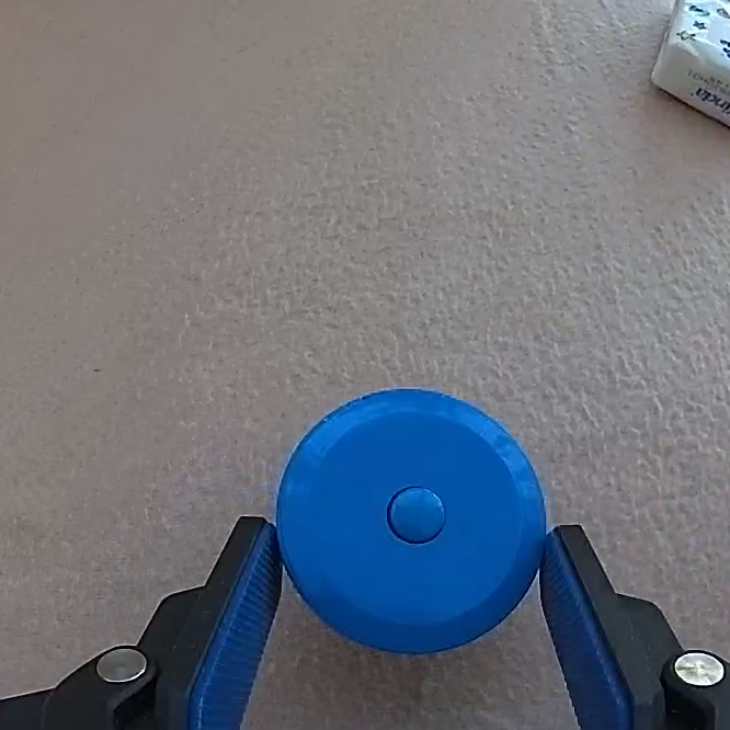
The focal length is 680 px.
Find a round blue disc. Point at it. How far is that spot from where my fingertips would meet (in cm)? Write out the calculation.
Where the fingertips would meet: pixel (409, 536), depth ≈ 13.1 cm
Round blue disc: pixel (409, 523), depth ≈ 11.7 cm
Ahead = object depth - fingertip depth = 11.7 - 13.1 = -1.4 cm
Right of the fingertips ≈ 0.0 cm
Down from the fingertips ≈ -0.6 cm
Straight-line distance = √(ahead² + right² + down²) = √((-1.4)² + 0.0² + (-0.6)²) = 1.5 cm
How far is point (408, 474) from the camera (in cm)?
12.1
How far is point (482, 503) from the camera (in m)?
0.12
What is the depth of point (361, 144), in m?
0.20
